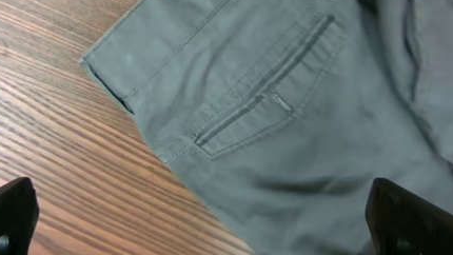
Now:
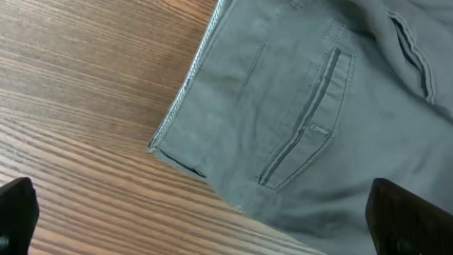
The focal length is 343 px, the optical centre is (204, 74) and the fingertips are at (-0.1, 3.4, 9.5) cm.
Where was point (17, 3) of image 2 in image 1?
out of view
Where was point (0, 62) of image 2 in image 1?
[31, 29]
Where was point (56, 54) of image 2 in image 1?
[91, 27]
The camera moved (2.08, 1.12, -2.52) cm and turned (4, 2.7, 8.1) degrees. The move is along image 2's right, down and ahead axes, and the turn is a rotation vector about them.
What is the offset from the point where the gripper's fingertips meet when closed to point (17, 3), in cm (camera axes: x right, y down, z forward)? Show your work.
Match in image 1: out of view, so can't triangulate
Depth by eye: about 24.2 cm
Right of the camera: about -13.4 cm
Down from the camera: about -5.0 cm
From the fingertips = (right, down, depth) - fingertips = (-13.4, -5.0, 24.2) - (-0.1, 3.4, 9.5) = (-13.3, -8.4, 14.7) cm
Between the fingers? no
